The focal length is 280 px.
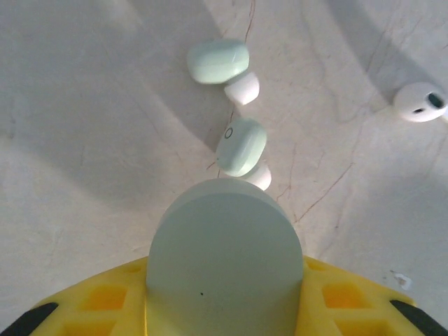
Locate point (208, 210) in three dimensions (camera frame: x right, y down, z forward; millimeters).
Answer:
(-3, 10, 65)

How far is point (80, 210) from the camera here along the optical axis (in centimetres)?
10.7

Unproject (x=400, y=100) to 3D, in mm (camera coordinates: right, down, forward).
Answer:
(67, -25, 101)

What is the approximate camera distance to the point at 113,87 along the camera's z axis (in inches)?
4.05

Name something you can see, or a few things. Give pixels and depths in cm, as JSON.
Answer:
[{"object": "white bud", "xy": [418, 101], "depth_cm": 9.5}, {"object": "green case", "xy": [224, 255], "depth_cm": 6.6}]

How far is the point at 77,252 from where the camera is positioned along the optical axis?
10.9 cm

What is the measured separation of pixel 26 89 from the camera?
102mm

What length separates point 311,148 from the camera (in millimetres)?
107

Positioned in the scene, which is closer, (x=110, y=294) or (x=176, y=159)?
(x=110, y=294)

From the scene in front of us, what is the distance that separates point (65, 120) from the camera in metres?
0.10

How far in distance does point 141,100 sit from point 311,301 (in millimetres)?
86

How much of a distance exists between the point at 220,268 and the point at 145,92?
0.07 meters

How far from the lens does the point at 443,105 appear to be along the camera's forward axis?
0.303 ft

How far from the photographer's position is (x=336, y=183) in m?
0.11

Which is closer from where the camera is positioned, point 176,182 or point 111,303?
point 111,303

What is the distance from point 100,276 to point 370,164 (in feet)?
0.34

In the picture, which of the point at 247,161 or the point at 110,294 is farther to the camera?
the point at 247,161
